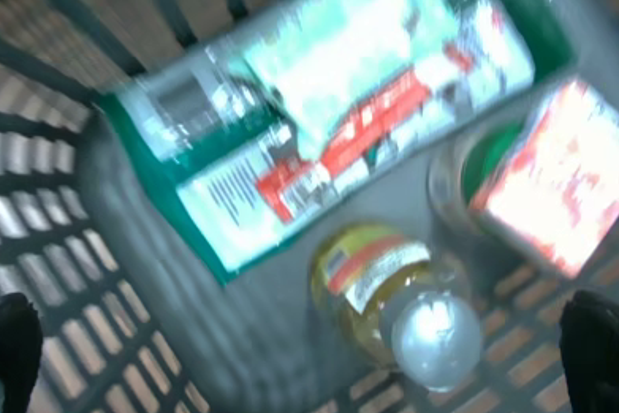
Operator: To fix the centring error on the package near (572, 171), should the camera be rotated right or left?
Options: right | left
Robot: right
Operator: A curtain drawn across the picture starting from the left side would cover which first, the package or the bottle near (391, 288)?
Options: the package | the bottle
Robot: the bottle
